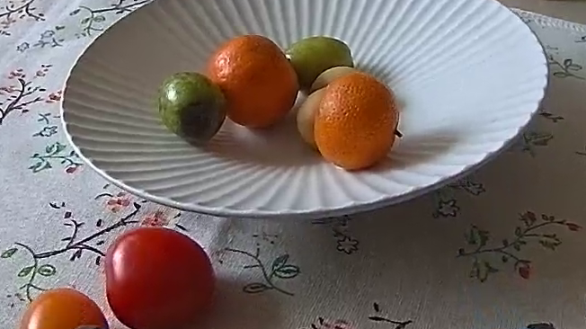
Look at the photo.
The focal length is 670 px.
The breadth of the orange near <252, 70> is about 3.1 centimeters.
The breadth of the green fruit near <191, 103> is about 3.0 centimeters.
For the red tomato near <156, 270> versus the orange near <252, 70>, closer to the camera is the red tomato.
